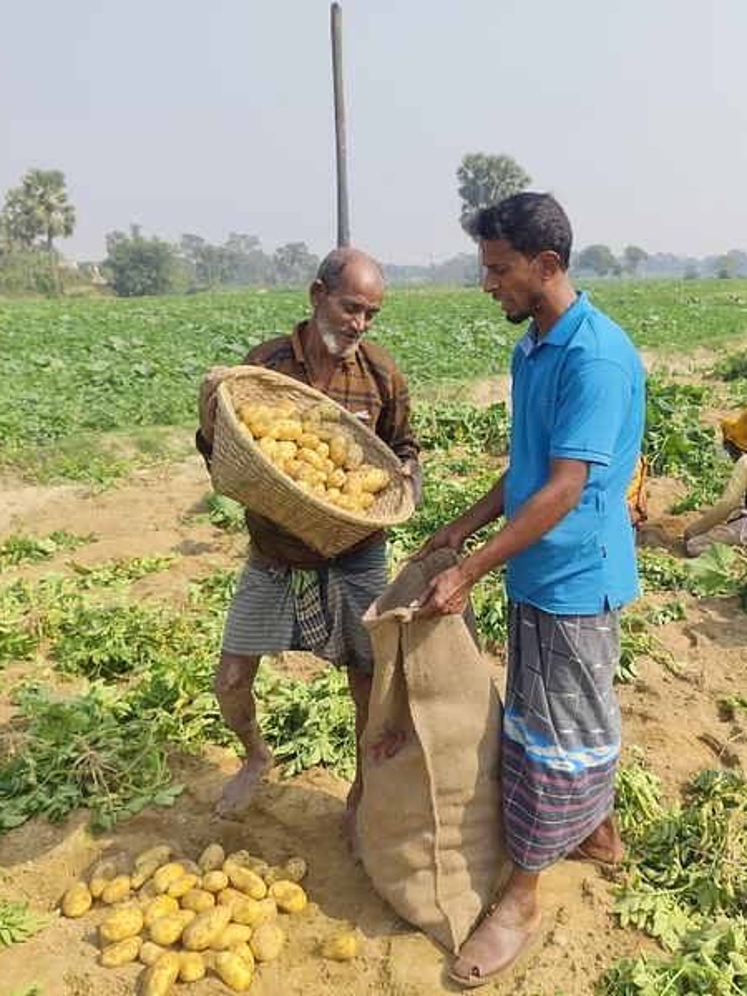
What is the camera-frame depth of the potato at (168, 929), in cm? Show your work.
Opposite edges: (149, 939), (192, 912)
Actual size parallel to the image plane ≈ 15.7 cm
Size in the image = √((192 - 149)² + (939 - 912)²) = 51 px
Focal length ≈ 820 px
Distance from the camera = focal length · actual size / size in the image = 820 · 15.7 / 51 = 252.4 cm
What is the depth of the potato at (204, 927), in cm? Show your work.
Opposite edges: (225, 905), (186, 949)
Actual size parallel to the image plane ≈ 18.1 cm
Size in the image = √((225 - 186)² + (949 - 905)²) = 59 px
Distance from the camera = focal length · actual size / size in the image = 820 · 18.1 / 59 = 251.6 cm
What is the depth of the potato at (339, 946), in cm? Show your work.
Opposite edges: (319, 946), (360, 946)
Actual size parallel to the image plane ≈ 12.9 cm
Size in the image = 360 - 319 = 41 px
Distance from the camera = focal length · actual size / size in the image = 820 · 12.9 / 41 = 258.0 cm
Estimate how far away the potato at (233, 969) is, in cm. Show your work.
Opposite edges: (233, 951), (233, 991)
Actual size parallel to the image plane ≈ 12.1 cm
Size in the image = 991 - 951 = 40 px
Distance from the camera = focal length · actual size / size in the image = 820 · 12.1 / 40 = 248.1 cm
